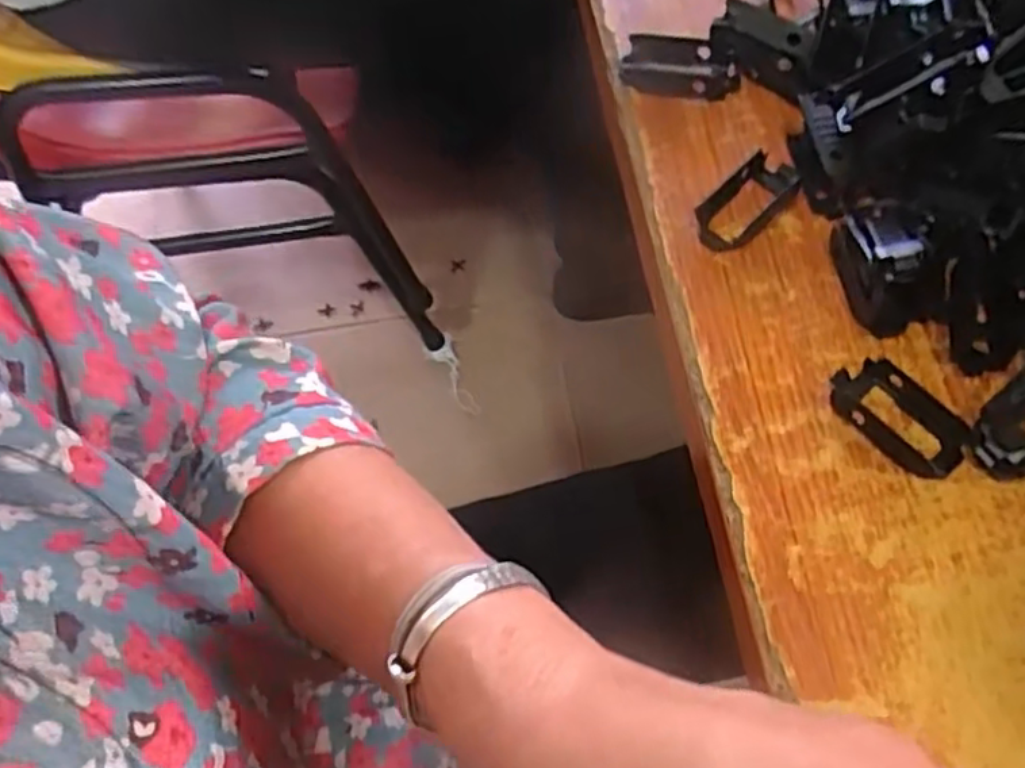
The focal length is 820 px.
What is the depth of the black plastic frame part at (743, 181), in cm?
32.4
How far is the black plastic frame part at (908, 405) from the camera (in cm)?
28.7
